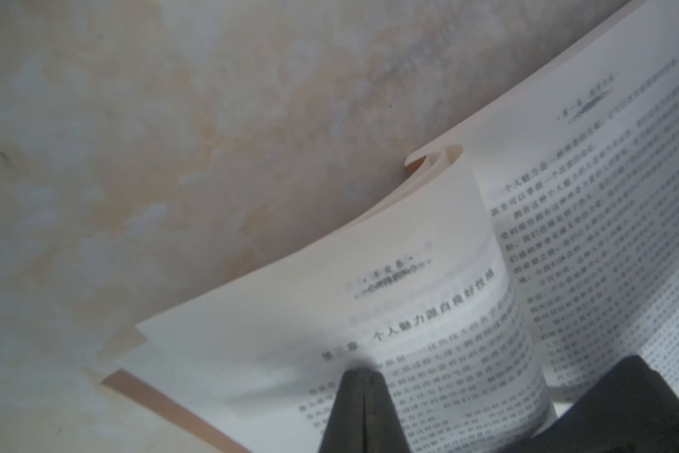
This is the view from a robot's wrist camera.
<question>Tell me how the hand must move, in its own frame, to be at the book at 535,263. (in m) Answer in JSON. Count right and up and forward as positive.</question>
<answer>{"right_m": 0.081, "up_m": 0.018, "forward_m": 0.033}</answer>
